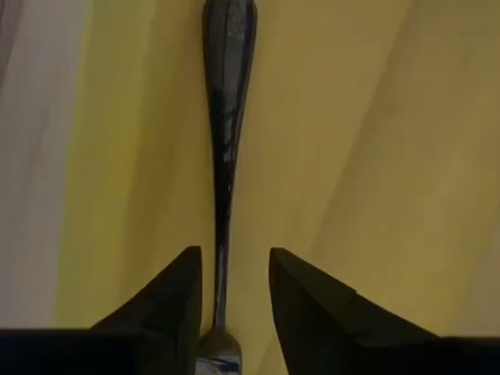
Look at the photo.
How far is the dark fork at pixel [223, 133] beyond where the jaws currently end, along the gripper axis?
4.5 cm ahead.
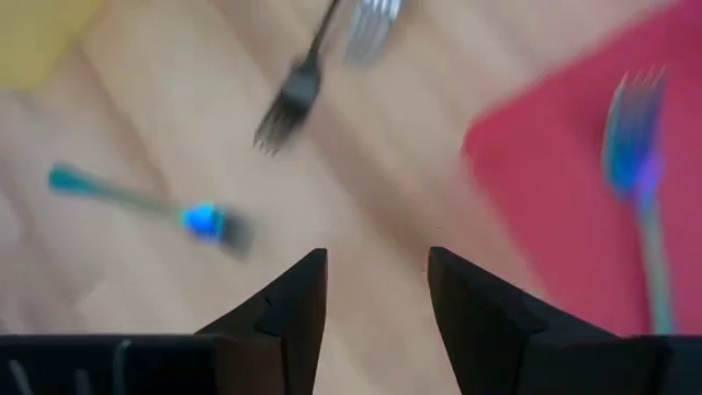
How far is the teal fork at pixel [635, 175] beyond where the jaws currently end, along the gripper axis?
10.2 cm ahead.
